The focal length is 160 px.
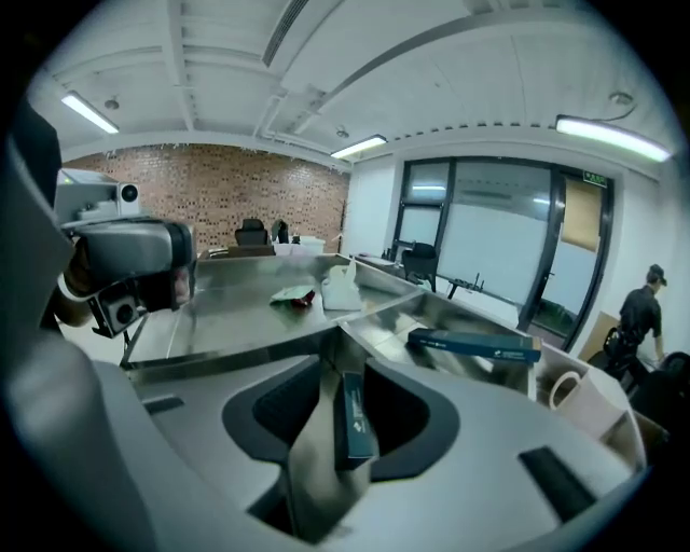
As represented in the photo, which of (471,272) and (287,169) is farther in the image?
(287,169)

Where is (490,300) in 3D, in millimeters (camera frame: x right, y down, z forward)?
(2038, 340, 1849)

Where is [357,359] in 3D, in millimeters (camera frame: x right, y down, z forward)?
(13, 89, 164)

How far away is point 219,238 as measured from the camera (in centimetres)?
279.4

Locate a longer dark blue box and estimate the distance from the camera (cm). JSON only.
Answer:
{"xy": [474, 346], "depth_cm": 18.0}

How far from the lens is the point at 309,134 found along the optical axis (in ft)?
8.050

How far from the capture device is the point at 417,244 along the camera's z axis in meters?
1.813

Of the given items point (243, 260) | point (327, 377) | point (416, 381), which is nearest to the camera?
point (416, 381)

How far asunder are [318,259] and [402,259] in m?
1.553

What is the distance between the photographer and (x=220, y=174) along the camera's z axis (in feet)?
7.712

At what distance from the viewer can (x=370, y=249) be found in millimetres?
3595

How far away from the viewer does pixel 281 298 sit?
1.120 ft

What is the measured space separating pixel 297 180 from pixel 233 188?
134.5 centimetres

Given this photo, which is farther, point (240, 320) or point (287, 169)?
point (287, 169)

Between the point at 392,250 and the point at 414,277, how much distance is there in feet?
5.212

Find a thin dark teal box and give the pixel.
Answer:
(353,419)

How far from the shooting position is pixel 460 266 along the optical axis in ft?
7.672

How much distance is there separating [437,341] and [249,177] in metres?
3.812

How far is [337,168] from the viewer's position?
11.673 ft
